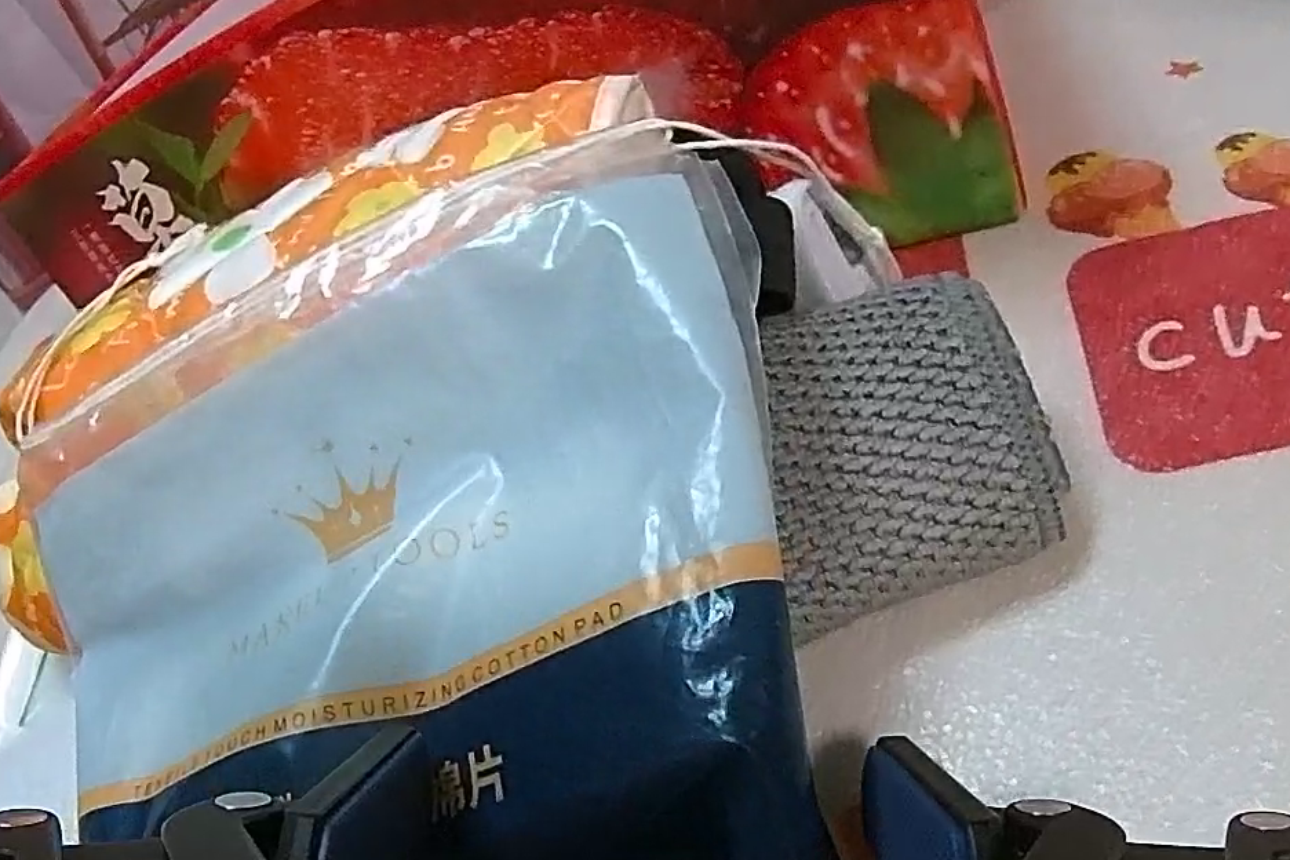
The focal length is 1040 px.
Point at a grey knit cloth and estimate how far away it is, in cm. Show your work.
Position in the image: (918, 467)
Endpoints: (857, 298), (939, 587)
Size in pixels = √((939 − 857)² + (587 − 298)²) = 300 px
Actual size ≈ 5.6 cm
Distance from the camera = focal length × actual size ÷ size in pixels = 1040 × 5.6 ÷ 300 = 19.4 cm
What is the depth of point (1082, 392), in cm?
21.3
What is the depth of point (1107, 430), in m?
0.20
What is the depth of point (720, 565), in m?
0.13
